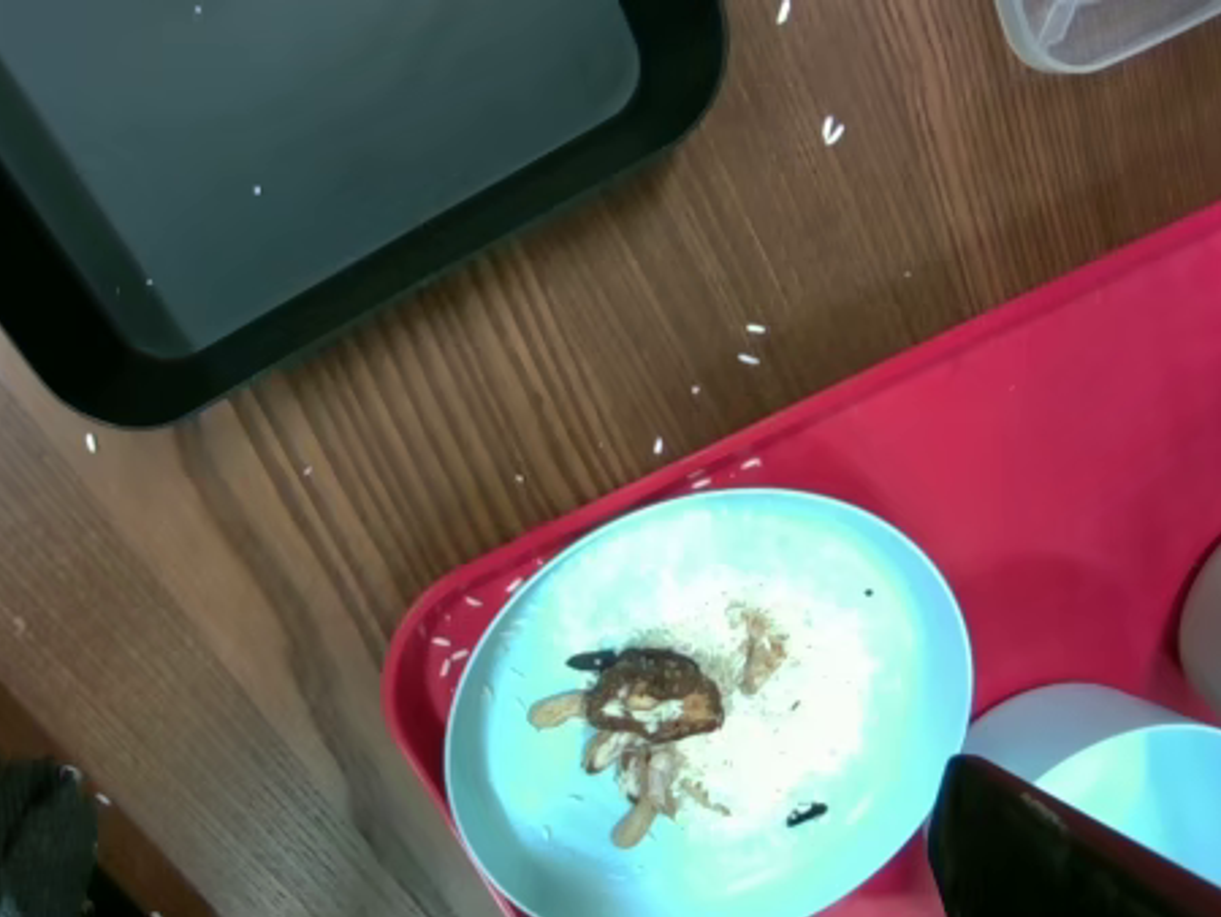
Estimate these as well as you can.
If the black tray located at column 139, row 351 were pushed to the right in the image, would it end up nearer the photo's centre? yes
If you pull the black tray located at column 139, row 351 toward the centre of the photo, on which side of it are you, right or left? right
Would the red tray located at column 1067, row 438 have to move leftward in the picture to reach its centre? yes
